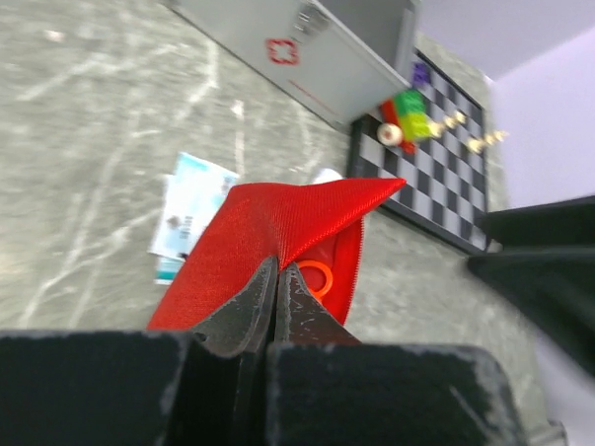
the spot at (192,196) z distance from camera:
0.363 metres
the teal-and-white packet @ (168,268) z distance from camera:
0.337 metres
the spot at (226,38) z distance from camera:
0.419 metres
